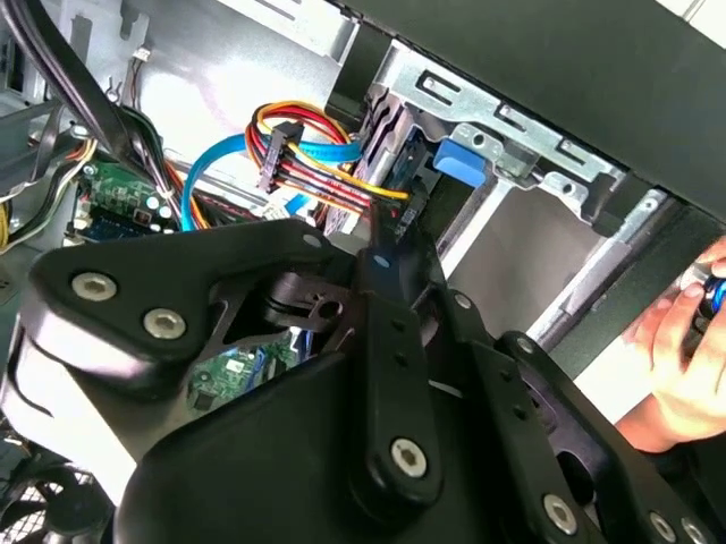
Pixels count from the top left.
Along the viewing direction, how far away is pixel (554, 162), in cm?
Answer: I'd say 14.6 centimeters.
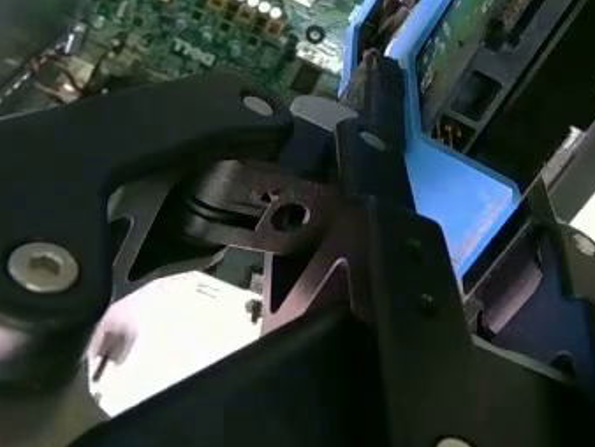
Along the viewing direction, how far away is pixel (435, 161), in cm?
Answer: I'd say 12.8 centimeters.
